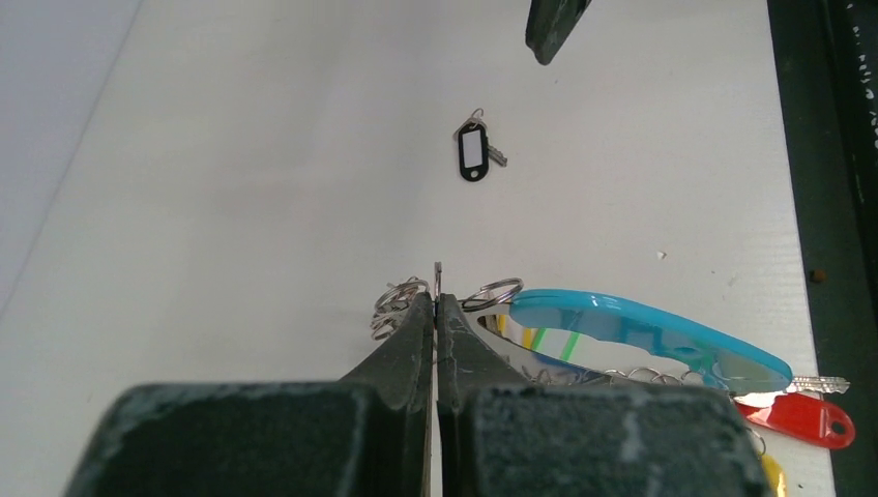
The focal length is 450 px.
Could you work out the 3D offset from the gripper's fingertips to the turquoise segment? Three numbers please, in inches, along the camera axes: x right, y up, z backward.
4.2, -0.9, -0.2
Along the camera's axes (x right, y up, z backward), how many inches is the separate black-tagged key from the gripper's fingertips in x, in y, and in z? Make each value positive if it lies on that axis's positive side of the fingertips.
0.9, 4.2, -7.6
